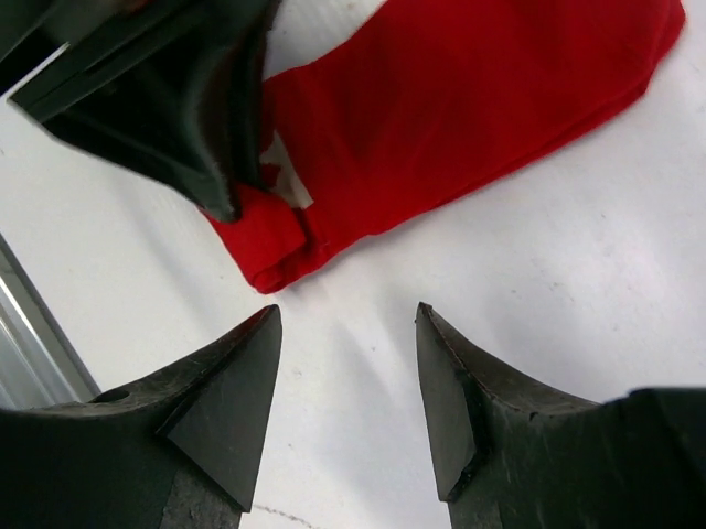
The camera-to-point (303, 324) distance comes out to 21.6 cm.
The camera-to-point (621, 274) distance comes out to 17.9 cm.
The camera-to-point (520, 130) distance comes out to 17.0 cm.
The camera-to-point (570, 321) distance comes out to 18.7 cm.
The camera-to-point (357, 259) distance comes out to 20.4 cm.
